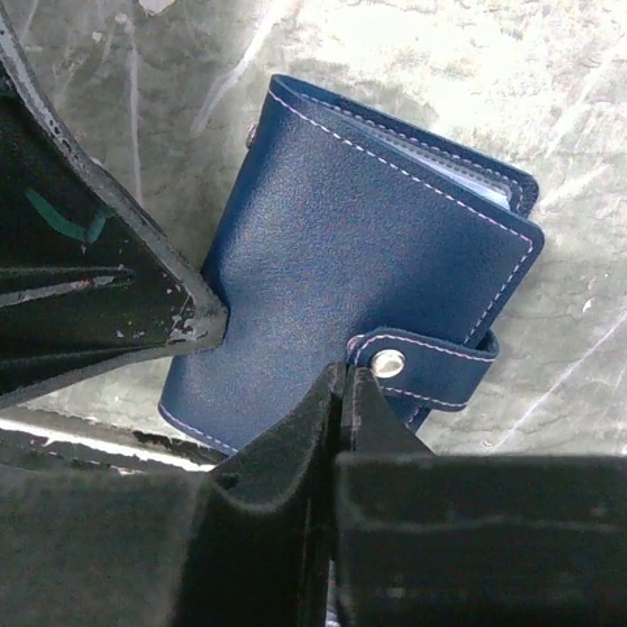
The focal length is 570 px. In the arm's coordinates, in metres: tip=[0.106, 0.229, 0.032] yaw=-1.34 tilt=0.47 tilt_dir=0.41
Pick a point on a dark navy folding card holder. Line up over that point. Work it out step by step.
Dark navy folding card holder: at (379, 242)
Where the gripper would land: (361, 336)
Error right in the picture ~ 0.007 m
Error up in the picture ~ 0.036 m
Picture right, in the arm's axes = (cos(yaw), sin(yaw)) = (cos(-1.34), sin(-1.34)) = (0.229, -0.973)
Picture up, in the arm's axes = (-sin(yaw), cos(yaw)) = (0.973, 0.229)
Move = error right * picture right + error up * picture up = 0.007 * (0.229, -0.973) + 0.036 * (0.973, 0.229) = (0.037, 0.001) m
New position = tip + move = (0.106, 0.229) + (0.037, 0.001) = (0.143, 0.230) m
Length of the move = sqrt(0.037**2 + 0.001**2) = 0.037 m
Lined up before the move (within 0.02 m)? 0.037 >= 0.02, so no
